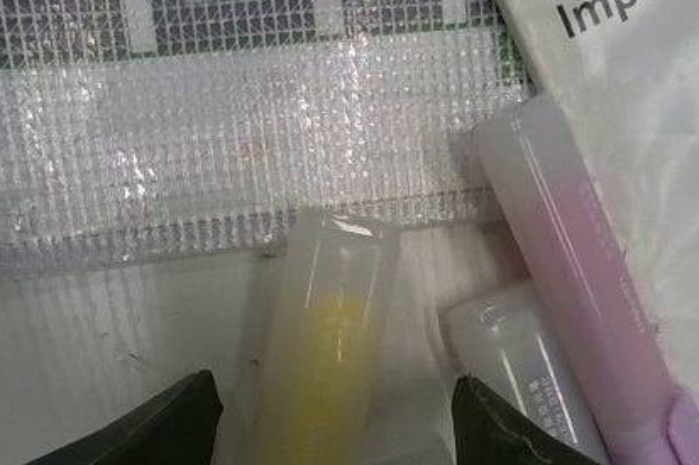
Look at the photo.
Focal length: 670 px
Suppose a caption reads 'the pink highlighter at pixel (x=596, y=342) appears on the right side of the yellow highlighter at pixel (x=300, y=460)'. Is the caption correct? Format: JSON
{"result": "yes"}
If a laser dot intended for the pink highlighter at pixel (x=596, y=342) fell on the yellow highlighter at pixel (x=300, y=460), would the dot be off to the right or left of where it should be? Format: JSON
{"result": "left"}
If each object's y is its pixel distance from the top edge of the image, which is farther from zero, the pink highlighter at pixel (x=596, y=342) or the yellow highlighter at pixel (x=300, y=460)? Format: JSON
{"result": "the yellow highlighter"}
